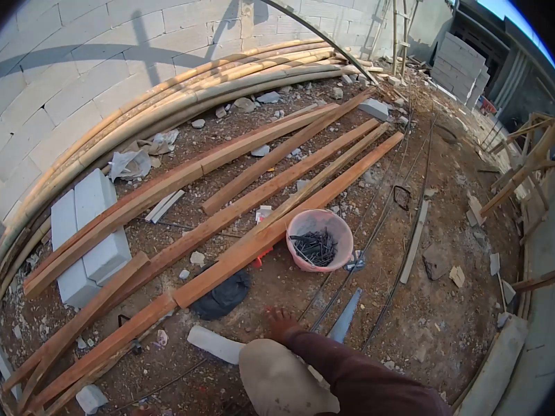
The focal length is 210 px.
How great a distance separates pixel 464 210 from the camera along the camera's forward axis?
1.13 metres

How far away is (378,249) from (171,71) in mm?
1657

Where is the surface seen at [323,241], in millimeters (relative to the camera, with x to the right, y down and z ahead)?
(185, 132, 841)

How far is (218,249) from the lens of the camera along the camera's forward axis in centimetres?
84.4

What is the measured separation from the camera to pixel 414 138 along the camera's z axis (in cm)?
151.8

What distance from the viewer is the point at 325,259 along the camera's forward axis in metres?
0.82

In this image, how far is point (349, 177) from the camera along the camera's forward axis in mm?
1067

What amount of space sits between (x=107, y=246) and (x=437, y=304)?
1547 mm

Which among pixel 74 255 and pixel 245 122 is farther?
pixel 245 122

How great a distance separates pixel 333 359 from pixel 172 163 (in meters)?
1.17

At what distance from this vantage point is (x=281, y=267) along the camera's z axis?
830 mm

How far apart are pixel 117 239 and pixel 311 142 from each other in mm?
1146

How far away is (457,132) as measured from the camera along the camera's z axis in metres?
1.85

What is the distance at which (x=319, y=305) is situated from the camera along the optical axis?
756 millimetres

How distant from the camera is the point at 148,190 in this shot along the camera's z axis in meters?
0.73

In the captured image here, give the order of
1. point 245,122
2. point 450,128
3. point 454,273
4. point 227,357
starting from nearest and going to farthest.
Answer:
point 227,357 < point 454,273 < point 245,122 < point 450,128

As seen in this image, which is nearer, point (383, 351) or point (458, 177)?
point (383, 351)

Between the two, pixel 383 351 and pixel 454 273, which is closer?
pixel 383 351

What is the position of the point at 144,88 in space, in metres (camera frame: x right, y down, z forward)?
(-0.856, -0.813, 1.050)

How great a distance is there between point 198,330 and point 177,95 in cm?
129.4

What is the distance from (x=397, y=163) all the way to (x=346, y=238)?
878 millimetres

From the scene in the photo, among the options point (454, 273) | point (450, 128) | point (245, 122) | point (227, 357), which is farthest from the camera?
point (450, 128)

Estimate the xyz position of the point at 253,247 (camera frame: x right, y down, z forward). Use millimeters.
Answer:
(-87, 143, 755)
